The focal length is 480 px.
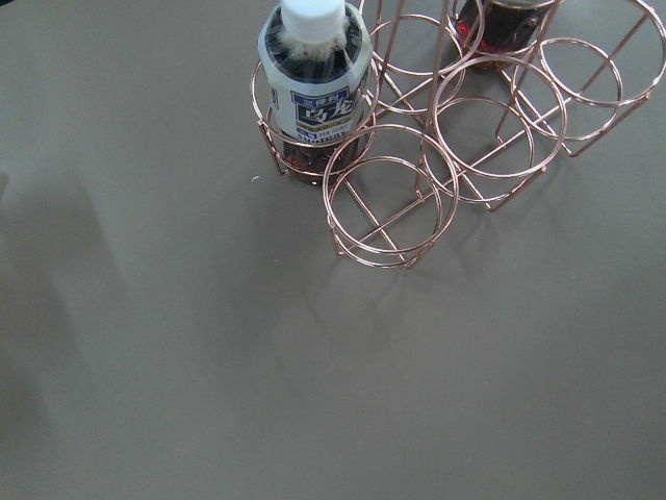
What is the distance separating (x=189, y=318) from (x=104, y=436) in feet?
0.390

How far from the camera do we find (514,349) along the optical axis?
1.322 ft

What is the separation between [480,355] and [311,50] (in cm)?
27.5

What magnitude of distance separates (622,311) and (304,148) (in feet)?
0.973

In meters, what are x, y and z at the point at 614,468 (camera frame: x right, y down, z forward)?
(0.224, 0.172, 0.384)

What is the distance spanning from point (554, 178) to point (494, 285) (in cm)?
11.1

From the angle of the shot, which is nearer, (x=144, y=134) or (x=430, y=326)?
(x=430, y=326)

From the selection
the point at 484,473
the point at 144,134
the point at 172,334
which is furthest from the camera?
the point at 144,134

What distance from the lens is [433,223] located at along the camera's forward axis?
0.424 metres

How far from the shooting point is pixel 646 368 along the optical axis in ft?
1.300

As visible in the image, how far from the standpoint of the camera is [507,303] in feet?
1.344

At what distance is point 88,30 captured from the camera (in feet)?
1.534

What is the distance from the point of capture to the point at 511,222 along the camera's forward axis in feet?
1.384

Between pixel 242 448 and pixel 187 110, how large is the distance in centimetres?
30.3

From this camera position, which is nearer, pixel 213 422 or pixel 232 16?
pixel 213 422

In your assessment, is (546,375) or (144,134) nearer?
(546,375)

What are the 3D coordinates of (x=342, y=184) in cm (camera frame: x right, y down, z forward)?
(0.8, -6.1, 43.2)

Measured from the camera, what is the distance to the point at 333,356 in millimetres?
407

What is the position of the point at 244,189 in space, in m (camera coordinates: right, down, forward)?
(-0.080, -0.057, 0.435)

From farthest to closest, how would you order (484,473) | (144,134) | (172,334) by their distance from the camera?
1. (144,134)
2. (172,334)
3. (484,473)

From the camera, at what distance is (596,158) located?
0.429 metres

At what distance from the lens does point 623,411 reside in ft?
1.283

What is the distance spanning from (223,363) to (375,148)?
23.1 centimetres
